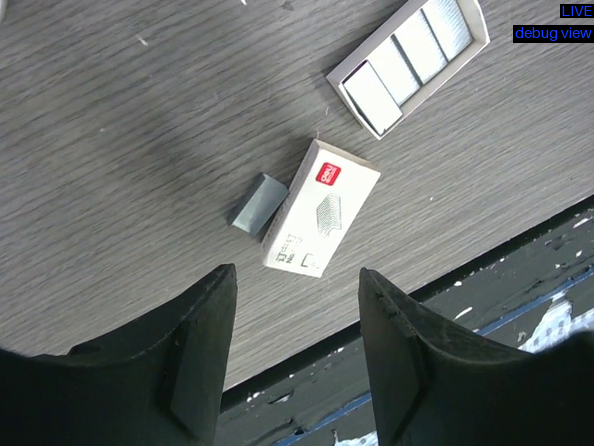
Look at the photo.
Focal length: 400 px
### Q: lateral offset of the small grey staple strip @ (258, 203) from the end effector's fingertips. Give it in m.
left by 0.015 m

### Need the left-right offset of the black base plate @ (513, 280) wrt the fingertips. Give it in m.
right by 0.141 m

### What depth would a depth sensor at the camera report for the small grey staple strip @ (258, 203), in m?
roughly 0.168 m

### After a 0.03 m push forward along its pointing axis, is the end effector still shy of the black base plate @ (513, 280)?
yes

